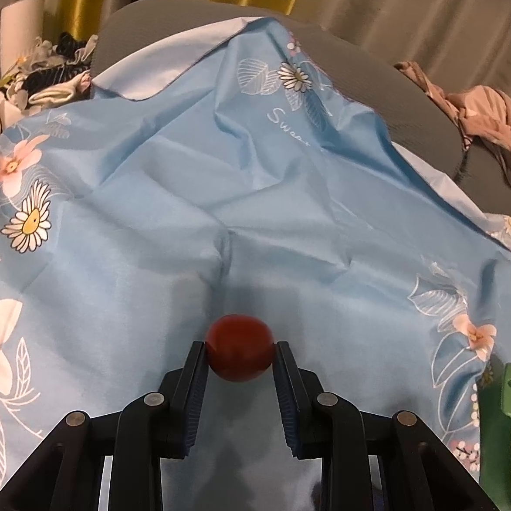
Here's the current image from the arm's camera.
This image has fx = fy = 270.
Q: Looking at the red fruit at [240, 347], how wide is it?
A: 2.9 centimeters
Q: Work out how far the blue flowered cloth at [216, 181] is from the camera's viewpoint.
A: 25.9 centimeters
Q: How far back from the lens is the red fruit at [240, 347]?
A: 10.7 centimeters
